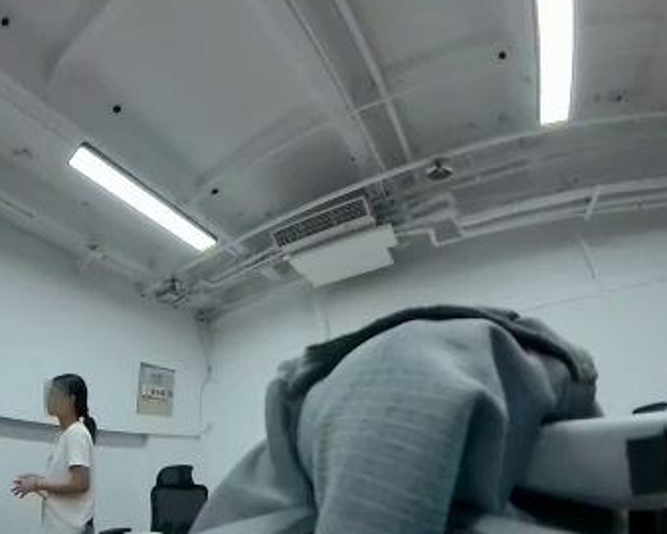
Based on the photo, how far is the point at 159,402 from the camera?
9.048 ft

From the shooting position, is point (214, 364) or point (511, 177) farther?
point (214, 364)

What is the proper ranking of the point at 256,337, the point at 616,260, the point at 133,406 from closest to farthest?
the point at 616,260, the point at 133,406, the point at 256,337

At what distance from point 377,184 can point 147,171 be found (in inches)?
71.99

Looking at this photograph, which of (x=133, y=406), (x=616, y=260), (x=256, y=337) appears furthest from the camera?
(x=256, y=337)

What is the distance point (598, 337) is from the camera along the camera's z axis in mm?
1850

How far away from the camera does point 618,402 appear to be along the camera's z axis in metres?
1.523

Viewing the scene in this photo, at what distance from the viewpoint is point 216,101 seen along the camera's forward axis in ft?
6.904

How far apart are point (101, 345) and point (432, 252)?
3362 millimetres

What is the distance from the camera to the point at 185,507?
1423 millimetres

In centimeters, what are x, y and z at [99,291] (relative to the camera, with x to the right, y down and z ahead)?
(-235.7, 11.4, 269.1)

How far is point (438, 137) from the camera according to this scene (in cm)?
248.2

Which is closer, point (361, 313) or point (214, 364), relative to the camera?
point (361, 313)

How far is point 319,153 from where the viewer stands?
2.549 meters

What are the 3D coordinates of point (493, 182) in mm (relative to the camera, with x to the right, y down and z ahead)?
(1459, -854, 2637)

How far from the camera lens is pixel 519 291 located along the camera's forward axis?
7.709ft

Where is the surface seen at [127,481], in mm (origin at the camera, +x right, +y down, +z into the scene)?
(-2088, 1892, 2104)

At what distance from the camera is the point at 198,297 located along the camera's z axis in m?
3.512

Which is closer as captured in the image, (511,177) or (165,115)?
(165,115)

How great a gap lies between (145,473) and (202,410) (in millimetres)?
1010

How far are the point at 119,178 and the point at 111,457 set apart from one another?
241.4cm

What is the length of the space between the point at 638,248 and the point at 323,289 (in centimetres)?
316.9

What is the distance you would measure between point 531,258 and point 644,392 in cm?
151.9
